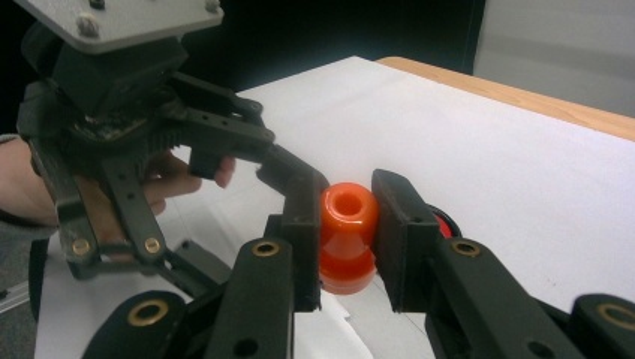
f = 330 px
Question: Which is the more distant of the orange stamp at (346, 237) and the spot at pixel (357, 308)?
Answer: the spot at pixel (357, 308)

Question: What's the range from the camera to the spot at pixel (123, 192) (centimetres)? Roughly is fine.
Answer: approx. 13 centimetres

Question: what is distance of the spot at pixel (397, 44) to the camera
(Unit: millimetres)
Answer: approx. 1075 millimetres

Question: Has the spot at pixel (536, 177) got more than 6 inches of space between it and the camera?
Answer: yes

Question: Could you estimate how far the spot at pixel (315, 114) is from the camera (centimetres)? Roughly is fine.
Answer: approx. 43 centimetres

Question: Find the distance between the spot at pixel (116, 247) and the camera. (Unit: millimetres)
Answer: approx. 120 millimetres

